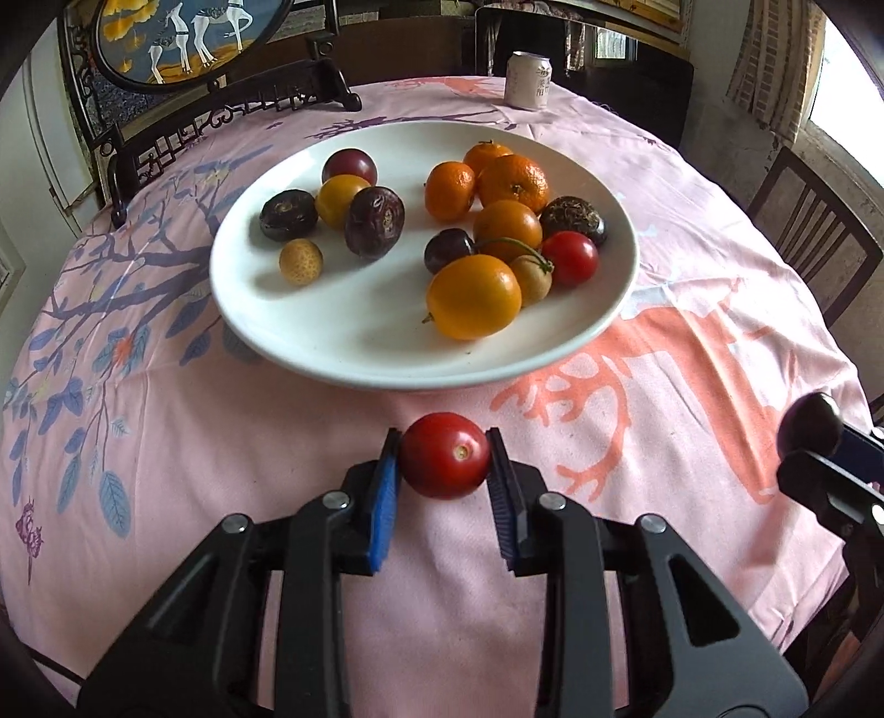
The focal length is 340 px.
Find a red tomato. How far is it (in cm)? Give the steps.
Position in the image: (445, 455)
Opposite edges: (399, 456), (490, 456)
Apparent span = 490 − 399 = 91 px
Physical span ≈ 2.9 cm
Distance = focal length × physical span / apparent span = 340 × 2.9 / 91 = 10.8 cm
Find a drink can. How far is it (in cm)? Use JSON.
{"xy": [529, 79], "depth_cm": 34.9}
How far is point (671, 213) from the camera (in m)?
0.240
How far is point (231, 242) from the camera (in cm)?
16.8
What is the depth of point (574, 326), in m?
0.142
